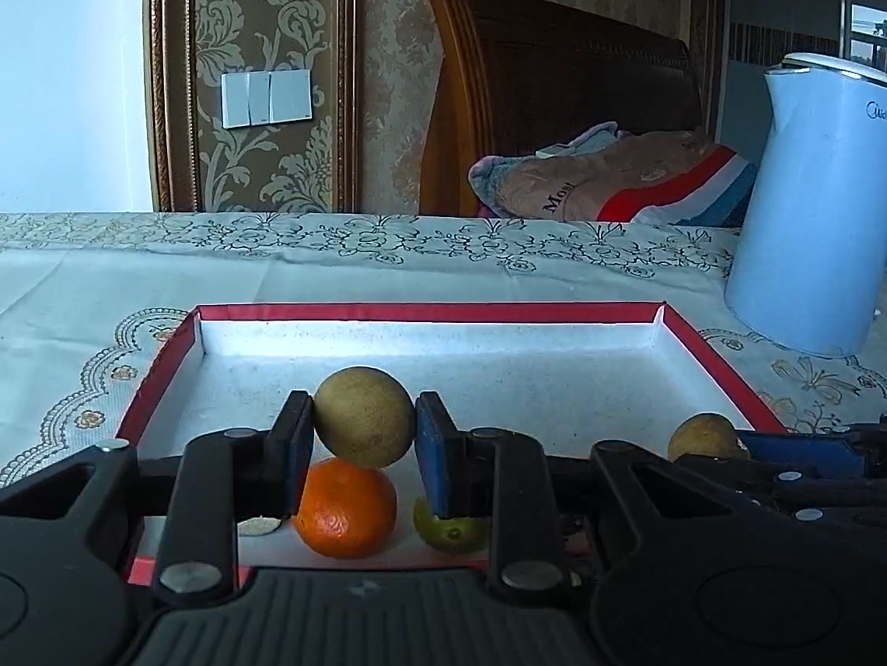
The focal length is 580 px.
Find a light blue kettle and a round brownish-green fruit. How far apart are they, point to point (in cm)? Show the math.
Light blue kettle: at (825, 234), depth ≈ 34.7 cm
Round brownish-green fruit: at (362, 409), depth ≈ 14.3 cm
Offset across the image ≈ 36.6 cm
Depth offset = 34.7 - 14.3 = 20.4 cm
Straight-line distance = √(offset across the image² + depth offset²) = √(36.6² + 20.4²) = 41.9 cm
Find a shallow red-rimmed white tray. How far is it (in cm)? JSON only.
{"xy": [570, 374], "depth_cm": 34.5}
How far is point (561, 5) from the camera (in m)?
1.51
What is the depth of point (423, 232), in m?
0.60
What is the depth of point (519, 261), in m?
0.53
